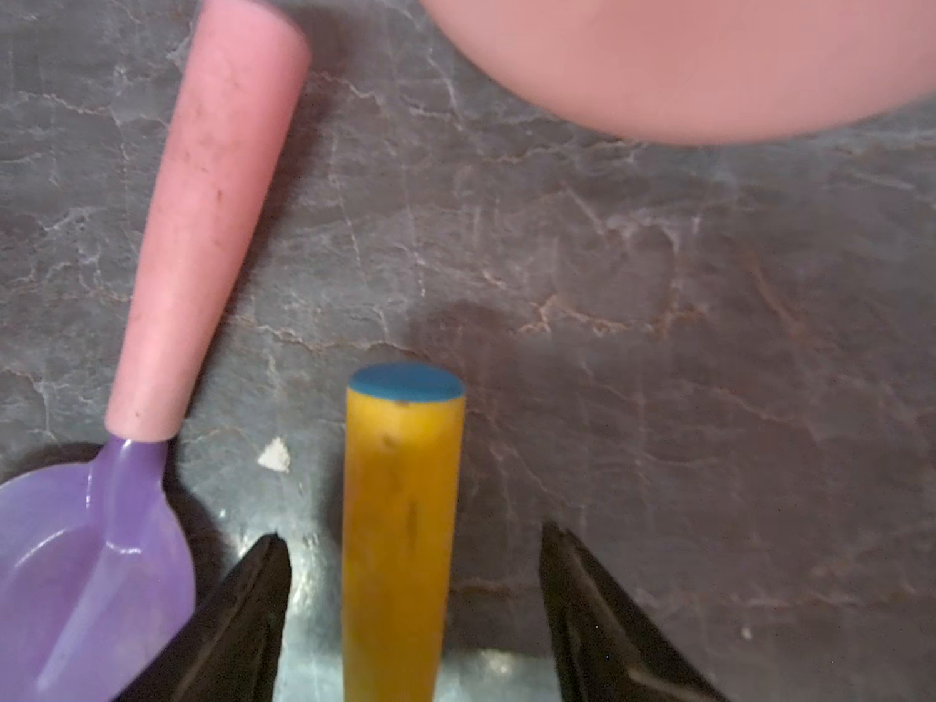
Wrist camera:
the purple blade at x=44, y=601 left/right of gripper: left
